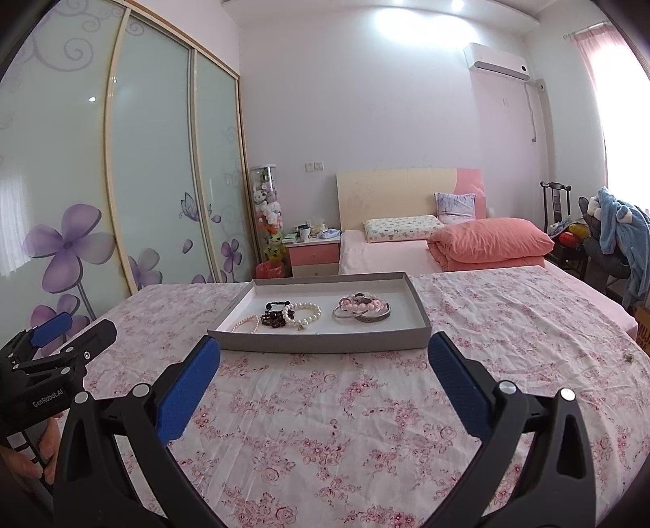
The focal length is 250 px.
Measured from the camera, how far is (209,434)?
199 mm

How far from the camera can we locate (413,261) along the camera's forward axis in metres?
1.47

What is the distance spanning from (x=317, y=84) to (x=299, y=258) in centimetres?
172.0

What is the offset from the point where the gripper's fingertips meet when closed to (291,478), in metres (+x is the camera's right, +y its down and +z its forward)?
(-0.030, 0.149, 0.026)

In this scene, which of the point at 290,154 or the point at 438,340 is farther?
the point at 290,154

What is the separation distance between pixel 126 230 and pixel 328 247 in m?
1.54

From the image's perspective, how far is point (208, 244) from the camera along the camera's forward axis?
1.66 meters

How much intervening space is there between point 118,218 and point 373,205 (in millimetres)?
1995

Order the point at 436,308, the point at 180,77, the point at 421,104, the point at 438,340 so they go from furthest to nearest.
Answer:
the point at 421,104 → the point at 180,77 → the point at 436,308 → the point at 438,340

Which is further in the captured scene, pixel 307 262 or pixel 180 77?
pixel 307 262

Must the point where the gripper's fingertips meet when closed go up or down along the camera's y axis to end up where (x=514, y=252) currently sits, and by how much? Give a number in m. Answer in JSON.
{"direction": "up", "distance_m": 0.093}

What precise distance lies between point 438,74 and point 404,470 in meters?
2.89

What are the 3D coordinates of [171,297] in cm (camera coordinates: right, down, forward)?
(-39.7, 8.9, 56.1)

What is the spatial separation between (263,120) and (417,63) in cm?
168.4

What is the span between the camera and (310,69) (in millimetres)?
1935

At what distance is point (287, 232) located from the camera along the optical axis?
246.1 centimetres

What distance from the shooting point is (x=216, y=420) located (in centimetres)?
21.9

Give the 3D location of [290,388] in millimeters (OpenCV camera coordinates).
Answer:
(-40, 148, 269)

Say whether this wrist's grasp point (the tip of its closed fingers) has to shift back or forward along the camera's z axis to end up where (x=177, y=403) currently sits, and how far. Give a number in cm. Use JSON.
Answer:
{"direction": "back", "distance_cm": 6.5}

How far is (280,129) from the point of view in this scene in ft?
7.10

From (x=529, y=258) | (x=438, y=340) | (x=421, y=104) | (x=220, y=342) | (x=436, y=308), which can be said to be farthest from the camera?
(x=421, y=104)

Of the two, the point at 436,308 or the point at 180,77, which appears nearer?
the point at 436,308

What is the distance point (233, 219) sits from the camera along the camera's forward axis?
2.06m

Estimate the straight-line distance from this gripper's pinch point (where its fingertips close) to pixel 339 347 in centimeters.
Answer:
20.3

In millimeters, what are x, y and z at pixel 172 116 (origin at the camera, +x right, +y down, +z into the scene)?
(-972, -942, 1179)

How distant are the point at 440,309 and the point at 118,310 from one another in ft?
2.52

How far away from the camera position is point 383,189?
2.19 meters
